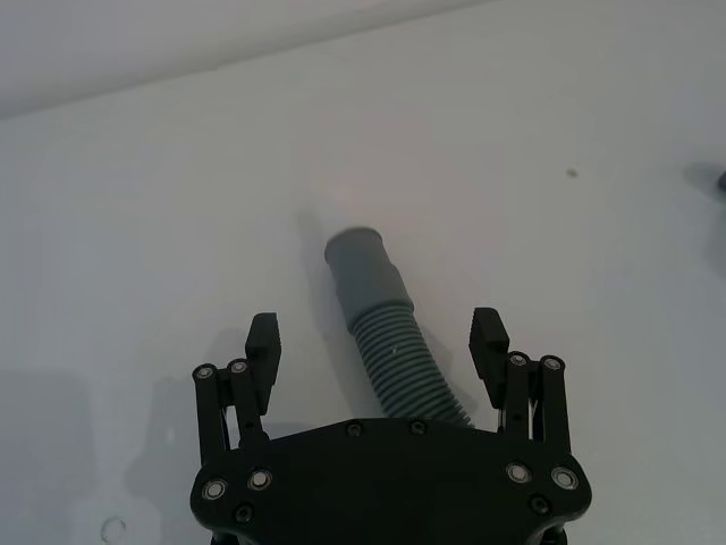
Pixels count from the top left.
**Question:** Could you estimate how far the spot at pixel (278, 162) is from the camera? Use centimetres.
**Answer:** around 25.0 cm

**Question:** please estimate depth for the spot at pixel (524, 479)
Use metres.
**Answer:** around 0.102 m

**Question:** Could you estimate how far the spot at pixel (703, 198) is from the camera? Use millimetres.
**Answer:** around 256 mm

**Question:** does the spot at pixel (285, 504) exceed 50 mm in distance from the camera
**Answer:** yes

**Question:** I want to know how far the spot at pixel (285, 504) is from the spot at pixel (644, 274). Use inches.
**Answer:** around 8.0 in

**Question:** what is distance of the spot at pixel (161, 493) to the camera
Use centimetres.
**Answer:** around 17.1 cm

